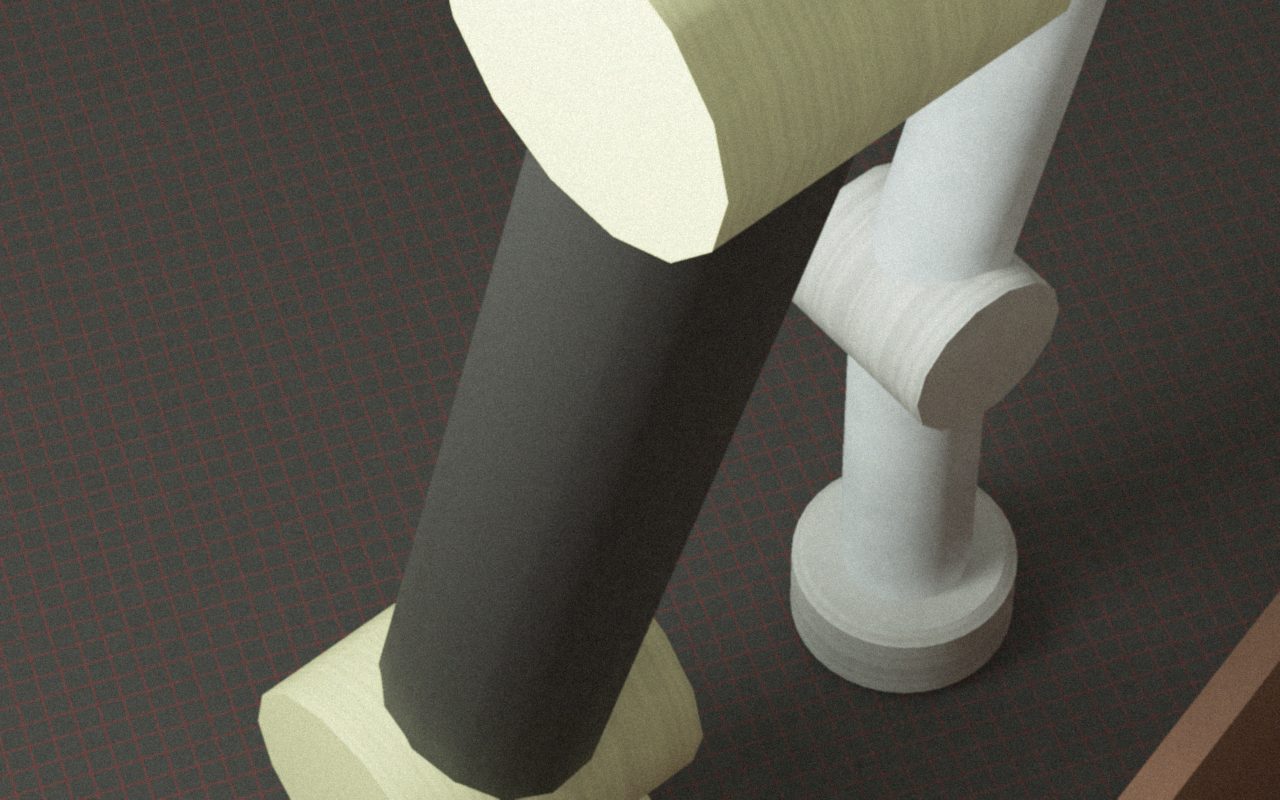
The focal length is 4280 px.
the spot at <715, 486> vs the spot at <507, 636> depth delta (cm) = 36
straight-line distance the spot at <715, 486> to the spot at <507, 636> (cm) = 36
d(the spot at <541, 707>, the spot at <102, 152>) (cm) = 48
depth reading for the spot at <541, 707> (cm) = 116
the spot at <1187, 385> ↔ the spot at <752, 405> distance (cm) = 15
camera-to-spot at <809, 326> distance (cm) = 152
